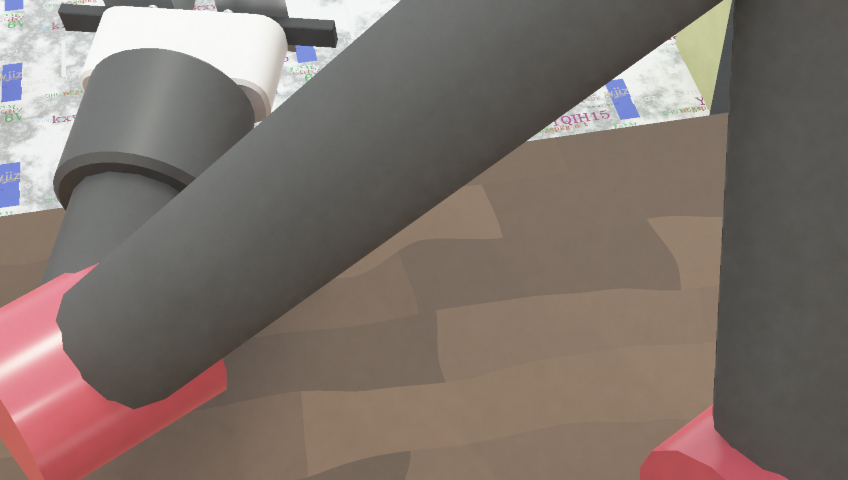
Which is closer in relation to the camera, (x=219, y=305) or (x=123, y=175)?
(x=219, y=305)

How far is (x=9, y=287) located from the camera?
671 mm

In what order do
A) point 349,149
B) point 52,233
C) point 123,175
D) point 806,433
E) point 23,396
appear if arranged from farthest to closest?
point 52,233 → point 123,175 → point 23,396 → point 806,433 → point 349,149

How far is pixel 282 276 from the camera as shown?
408 millimetres

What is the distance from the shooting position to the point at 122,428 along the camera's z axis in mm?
474

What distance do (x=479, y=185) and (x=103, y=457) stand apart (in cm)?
29.8

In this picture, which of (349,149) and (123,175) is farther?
(123,175)

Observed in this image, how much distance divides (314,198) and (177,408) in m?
0.142

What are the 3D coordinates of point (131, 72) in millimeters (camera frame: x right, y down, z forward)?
(-117, -67, 528)

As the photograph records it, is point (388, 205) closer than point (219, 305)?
Yes

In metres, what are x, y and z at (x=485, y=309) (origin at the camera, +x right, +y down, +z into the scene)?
(0.031, 0.034, 0.657)

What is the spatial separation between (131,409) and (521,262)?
0.261m

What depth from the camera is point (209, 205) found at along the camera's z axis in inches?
16.13

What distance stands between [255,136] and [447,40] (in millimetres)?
83

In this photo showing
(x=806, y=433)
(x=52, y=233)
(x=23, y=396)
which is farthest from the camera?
(x=52, y=233)

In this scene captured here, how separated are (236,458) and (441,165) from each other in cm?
27.6

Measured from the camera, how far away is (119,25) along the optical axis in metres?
0.571

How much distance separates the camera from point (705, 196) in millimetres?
708

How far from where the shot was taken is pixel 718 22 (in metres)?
2.050

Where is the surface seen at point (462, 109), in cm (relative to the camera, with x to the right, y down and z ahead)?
(1.0, -3.5, 35.2)

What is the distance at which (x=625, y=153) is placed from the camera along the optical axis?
28.78 inches

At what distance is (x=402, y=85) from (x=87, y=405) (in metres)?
0.183

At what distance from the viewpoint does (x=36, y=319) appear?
46.7 cm
